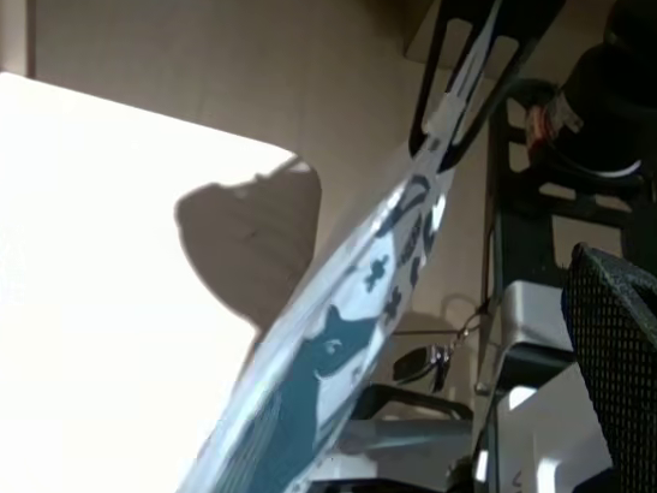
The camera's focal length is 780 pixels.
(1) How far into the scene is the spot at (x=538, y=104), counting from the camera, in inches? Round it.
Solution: Estimated at 28 in.
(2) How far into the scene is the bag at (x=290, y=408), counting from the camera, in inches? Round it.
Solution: Estimated at 8 in.
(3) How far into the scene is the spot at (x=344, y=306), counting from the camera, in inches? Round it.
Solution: Estimated at 8 in.
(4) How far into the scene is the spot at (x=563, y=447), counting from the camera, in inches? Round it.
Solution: Estimated at 19 in.
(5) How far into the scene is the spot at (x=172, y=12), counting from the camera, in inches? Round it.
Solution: Estimated at 65 in.
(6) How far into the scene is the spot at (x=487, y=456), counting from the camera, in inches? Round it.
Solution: Estimated at 22 in.
